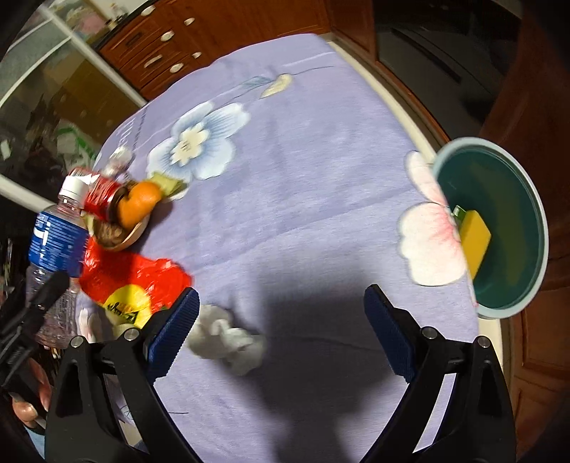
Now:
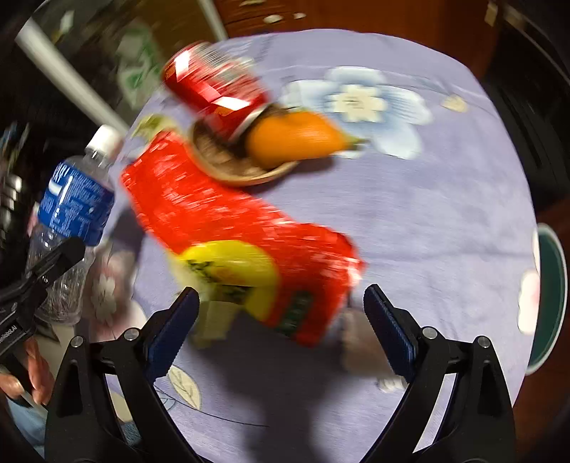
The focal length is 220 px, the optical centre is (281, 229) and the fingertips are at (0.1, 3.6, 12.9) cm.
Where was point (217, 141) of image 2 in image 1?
[112, 222]
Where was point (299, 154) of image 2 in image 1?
[139, 216]
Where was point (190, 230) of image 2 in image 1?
[104, 287]
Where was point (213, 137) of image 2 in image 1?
[109, 221]
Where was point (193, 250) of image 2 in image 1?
[108, 298]
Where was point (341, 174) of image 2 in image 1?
[177, 213]
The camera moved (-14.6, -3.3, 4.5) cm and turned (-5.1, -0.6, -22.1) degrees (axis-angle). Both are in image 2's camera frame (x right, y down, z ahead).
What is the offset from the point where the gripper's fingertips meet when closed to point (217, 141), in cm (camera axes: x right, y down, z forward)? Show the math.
In image 1: (112, 222)
Lens distortion: too large to triangulate
Depth by eye ~ 18.9 cm
Right of the camera ~ -6.0 cm
Down from the camera ~ -8.3 cm
Offset = (right, down, depth) - fingertips = (-6.0, -8.3, 18.9) - (0.1, 3.6, 12.9) = (-6.1, -11.9, 6.0) cm
Between the fingers? no
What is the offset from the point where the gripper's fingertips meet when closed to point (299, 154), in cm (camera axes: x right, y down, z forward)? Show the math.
In image 1: (139, 216)
Lens distortion: too large to triangulate
Depth by eye ~ 15.0 cm
Right of the camera ~ 1.3 cm
Down from the camera ~ -5.3 cm
Offset = (right, down, depth) - fingertips = (1.3, -5.3, 15.0) - (0.1, 3.6, 12.9) = (1.2, -8.9, 2.1) cm
Between the fingers? no
